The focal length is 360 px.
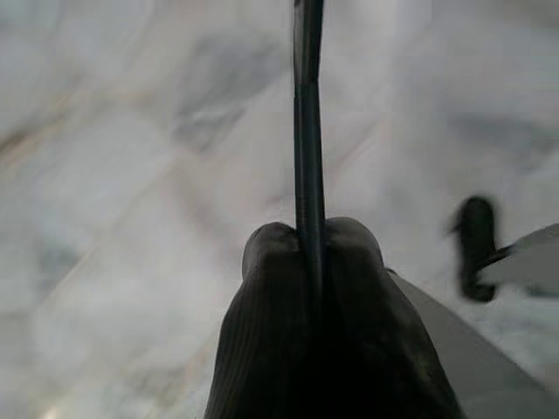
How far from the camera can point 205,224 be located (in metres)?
0.650

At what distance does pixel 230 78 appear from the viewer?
62.9 centimetres

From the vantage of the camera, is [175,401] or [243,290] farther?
[175,401]

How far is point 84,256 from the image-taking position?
0.663 metres

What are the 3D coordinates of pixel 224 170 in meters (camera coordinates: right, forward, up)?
(-0.104, 0.641, 0.067)

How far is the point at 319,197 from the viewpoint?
7.8 cm

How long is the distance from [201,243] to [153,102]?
0.269m

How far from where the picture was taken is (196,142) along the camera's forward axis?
2.096ft

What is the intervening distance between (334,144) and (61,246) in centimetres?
54.1

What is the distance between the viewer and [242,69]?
627 mm

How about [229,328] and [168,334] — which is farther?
[168,334]

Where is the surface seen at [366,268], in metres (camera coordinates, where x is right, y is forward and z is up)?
(0.017, 0.070, -0.012)

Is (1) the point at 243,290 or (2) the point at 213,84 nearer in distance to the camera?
(1) the point at 243,290

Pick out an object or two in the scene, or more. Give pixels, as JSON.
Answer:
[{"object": "black hanger", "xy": [308, 131]}]

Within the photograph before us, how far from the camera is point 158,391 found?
68.0 cm

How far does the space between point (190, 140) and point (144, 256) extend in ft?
0.758

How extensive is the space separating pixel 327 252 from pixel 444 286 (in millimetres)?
653

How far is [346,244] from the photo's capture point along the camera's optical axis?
0.076 metres
